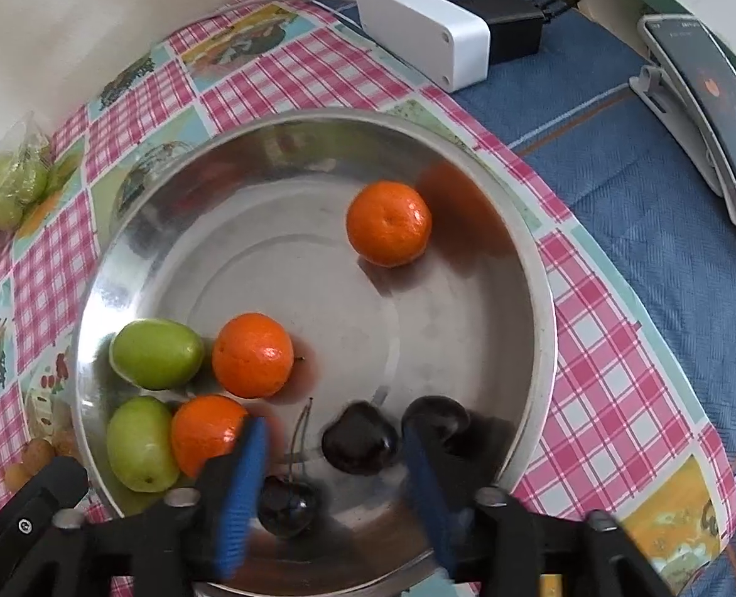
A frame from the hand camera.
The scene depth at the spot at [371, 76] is 231 mm.
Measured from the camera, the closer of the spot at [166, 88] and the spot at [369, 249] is the spot at [369, 249].
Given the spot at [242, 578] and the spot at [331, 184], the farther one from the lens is the spot at [331, 184].
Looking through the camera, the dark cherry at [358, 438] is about 132 mm away.
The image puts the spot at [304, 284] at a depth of 185 mm.
